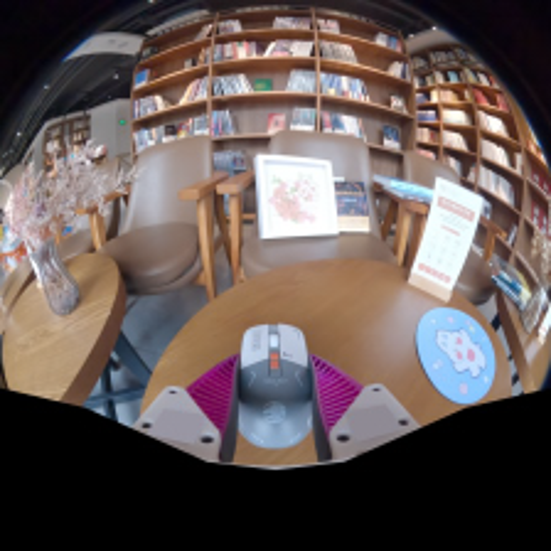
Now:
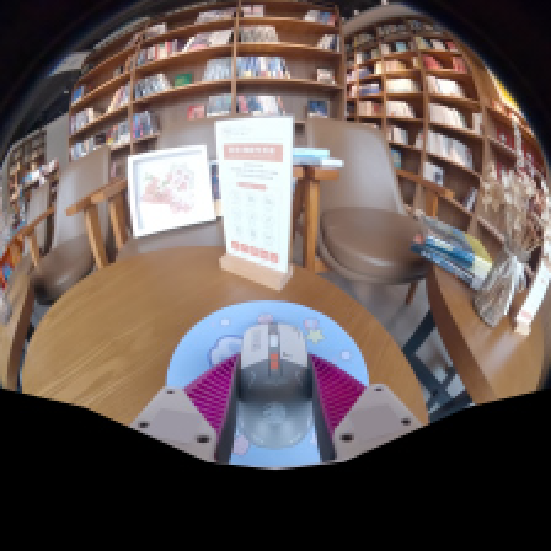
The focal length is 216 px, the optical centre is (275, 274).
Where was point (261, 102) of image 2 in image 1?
[344, 121]
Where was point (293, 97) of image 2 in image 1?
[369, 120]
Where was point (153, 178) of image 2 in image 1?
[281, 182]
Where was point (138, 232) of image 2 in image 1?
[266, 234]
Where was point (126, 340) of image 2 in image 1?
[370, 337]
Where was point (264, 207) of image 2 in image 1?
[454, 246]
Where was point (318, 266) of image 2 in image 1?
hidden
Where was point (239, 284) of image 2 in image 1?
[424, 295]
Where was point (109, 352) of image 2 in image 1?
[357, 350]
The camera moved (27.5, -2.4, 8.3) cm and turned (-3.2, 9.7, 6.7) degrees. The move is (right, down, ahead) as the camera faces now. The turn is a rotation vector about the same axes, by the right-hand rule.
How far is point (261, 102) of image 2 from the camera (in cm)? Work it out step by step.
Same point in image 1: (344, 121)
Lens distortion: too large to triangulate
Estimated depth ≈ 121.8 cm
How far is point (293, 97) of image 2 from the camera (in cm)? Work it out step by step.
Same point in image 1: (369, 120)
Lens distortion: too large to triangulate
Estimated depth ≈ 138.7 cm
